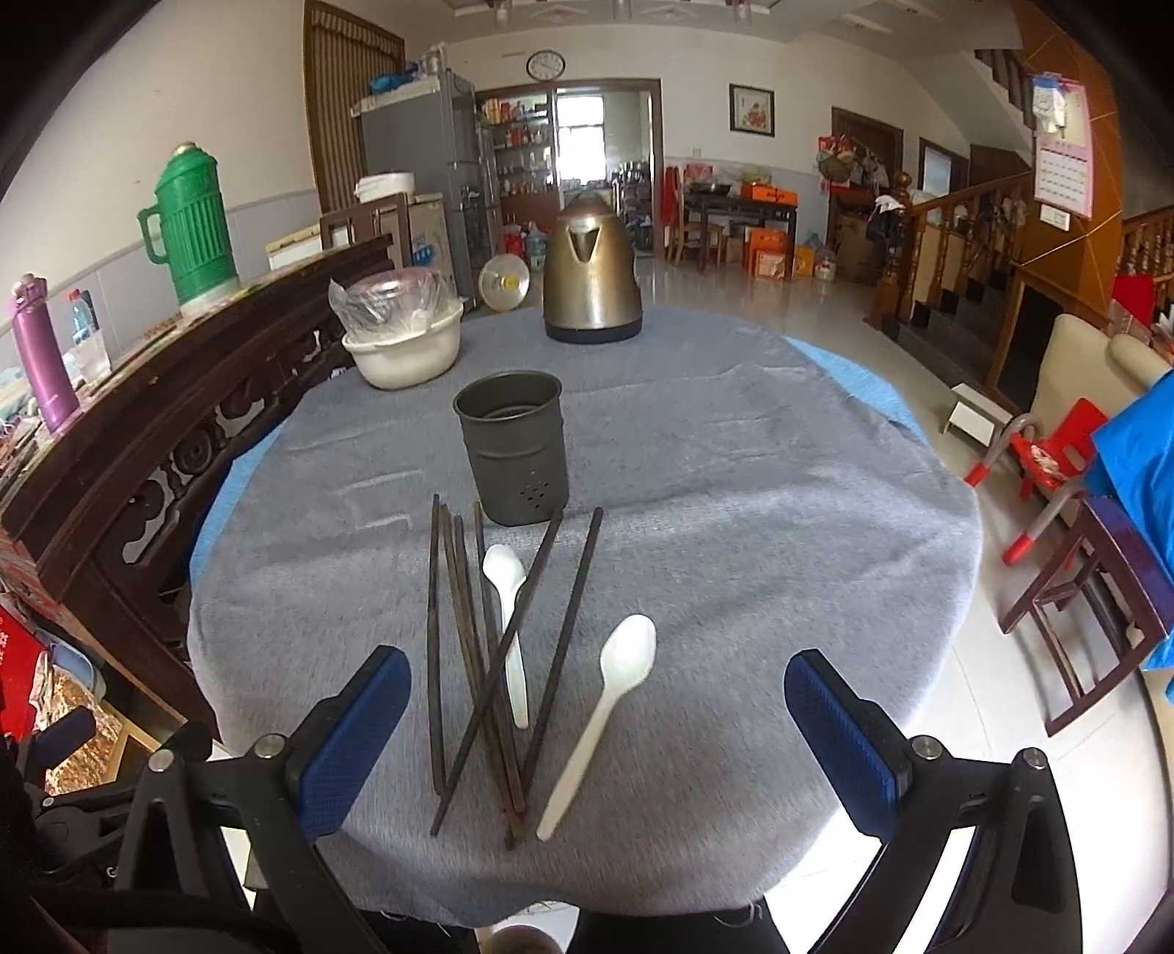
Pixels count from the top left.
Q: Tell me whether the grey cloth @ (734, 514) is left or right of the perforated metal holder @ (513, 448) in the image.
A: right
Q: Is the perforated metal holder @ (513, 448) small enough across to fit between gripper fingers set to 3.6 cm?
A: no
